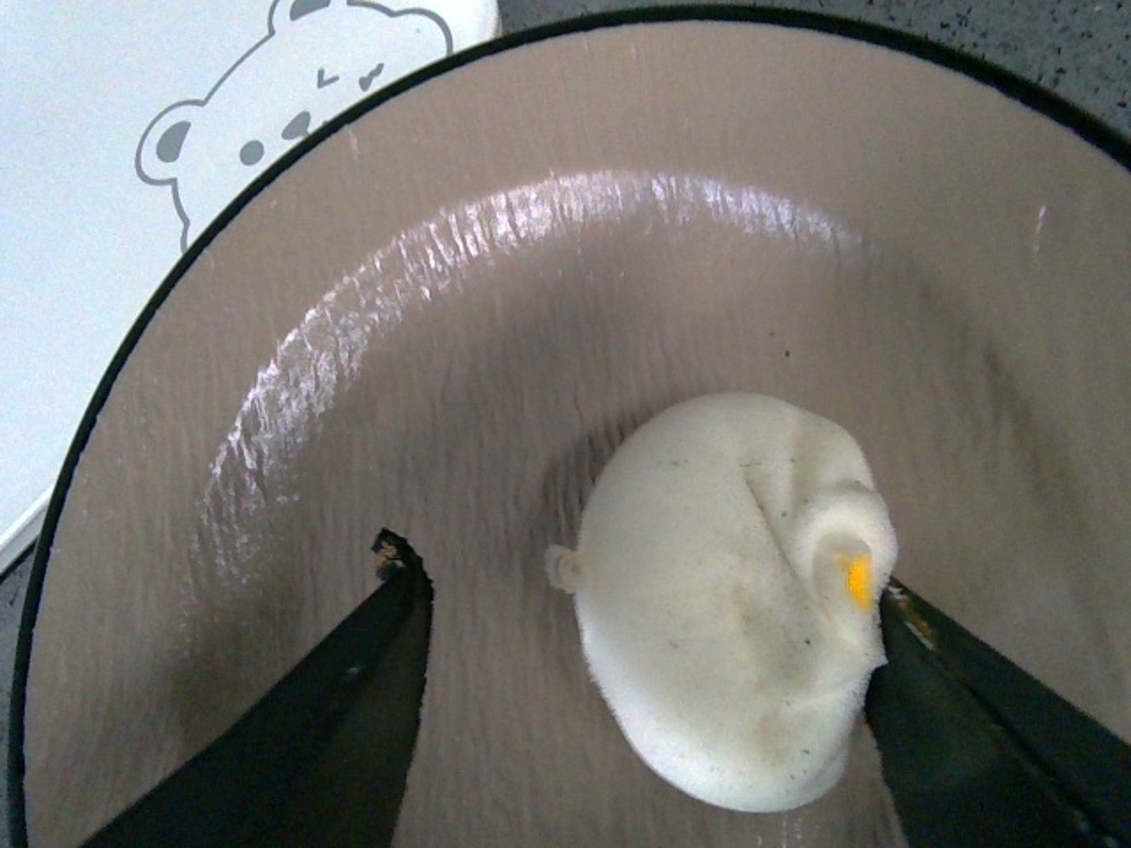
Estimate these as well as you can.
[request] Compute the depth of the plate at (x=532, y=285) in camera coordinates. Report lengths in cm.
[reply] 15.1
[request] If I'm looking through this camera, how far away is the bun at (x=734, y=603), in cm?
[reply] 8.8
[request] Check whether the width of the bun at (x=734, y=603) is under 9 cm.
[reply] Yes.
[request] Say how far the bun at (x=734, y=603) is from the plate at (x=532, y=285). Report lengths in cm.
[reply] 8.7
